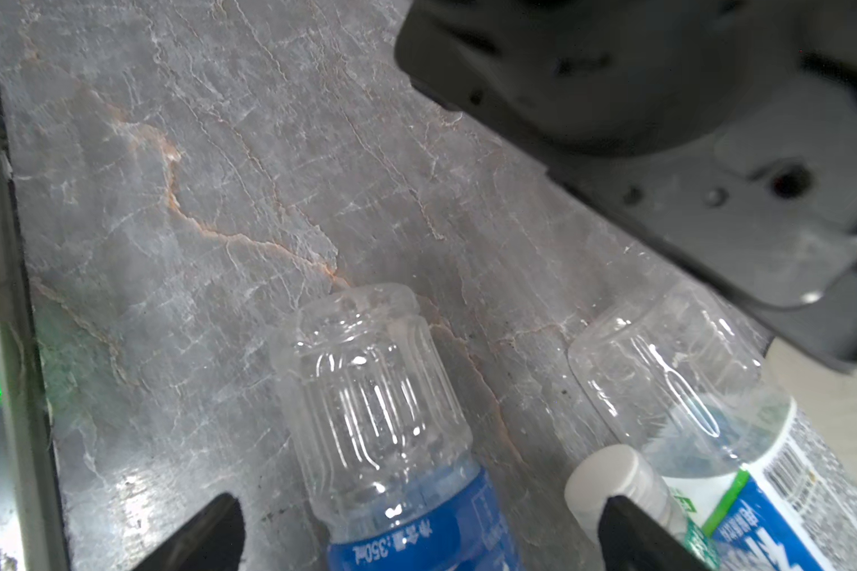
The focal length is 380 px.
Operator: If things can only be pushed rightward in the camera's view, which of the blue-labelled bottle at pixel (x=423, y=558) or the white cap at pixel (x=614, y=471) should be pushed to widen the gap between them?
Robot: the white cap
Operator: Does the white cap at pixel (x=614, y=471) fail to be nearer the lens than the blue-labelled bottle at pixel (x=423, y=558)?
Robot: yes
Operator: Would moving the white cap at pixel (x=614, y=471) a bit to the left, as the camera sees it, bring it sideways closer to the blue-labelled bottle at pixel (x=423, y=558)?
Robot: yes
Operator: If you set aside whichever of the white cap at pixel (x=614, y=471) and the blue-labelled bottle at pixel (x=423, y=558) is farther from the camera, is the blue-labelled bottle at pixel (x=423, y=558) what remains?
Robot: yes
